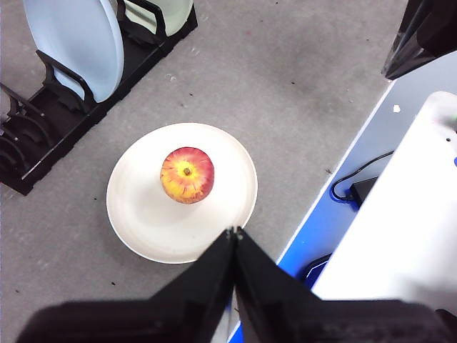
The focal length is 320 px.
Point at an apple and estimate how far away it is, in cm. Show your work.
Location: (188, 168)
Opposite edges: (187, 147), (187, 204)
Span in the image = 204 - 147 = 57 px
Actual span ≈ 7.3 cm
Distance = focal length × actual span / span in the image = 320 × 7.3 / 57 = 41.0 cm
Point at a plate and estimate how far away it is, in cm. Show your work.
Location: (167, 231)
Opposite edges: (116, 234), (243, 147)
Span in the image = √((243 - 116)² + (234 - 147)²) = 154 px
Actual span ≈ 20.3 cm
Distance = focal length × actual span / span in the image = 320 × 20.3 / 154 = 42.2 cm
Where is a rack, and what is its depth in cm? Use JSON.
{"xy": [43, 125], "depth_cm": 48.9}
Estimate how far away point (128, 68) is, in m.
0.534
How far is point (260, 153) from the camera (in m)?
0.475
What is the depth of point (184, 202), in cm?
41.9
